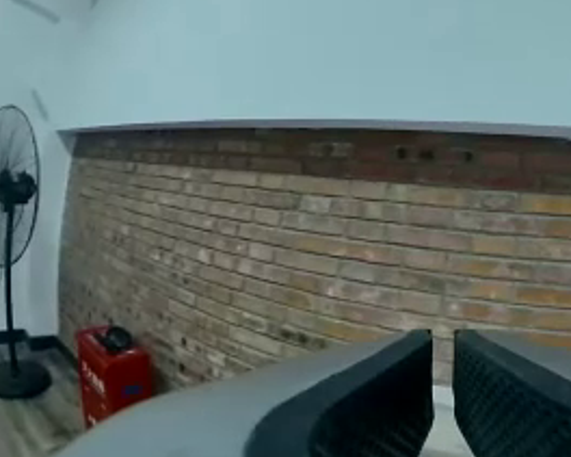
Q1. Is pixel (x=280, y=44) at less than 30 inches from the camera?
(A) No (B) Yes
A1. A

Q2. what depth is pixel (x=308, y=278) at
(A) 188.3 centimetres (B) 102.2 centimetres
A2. B

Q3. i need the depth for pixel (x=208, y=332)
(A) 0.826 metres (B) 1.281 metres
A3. B

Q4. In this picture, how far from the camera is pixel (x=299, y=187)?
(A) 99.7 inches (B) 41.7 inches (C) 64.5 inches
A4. B

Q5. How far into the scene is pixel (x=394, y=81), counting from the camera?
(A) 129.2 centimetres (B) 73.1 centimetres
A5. B

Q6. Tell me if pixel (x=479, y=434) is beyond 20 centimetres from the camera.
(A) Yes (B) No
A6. B

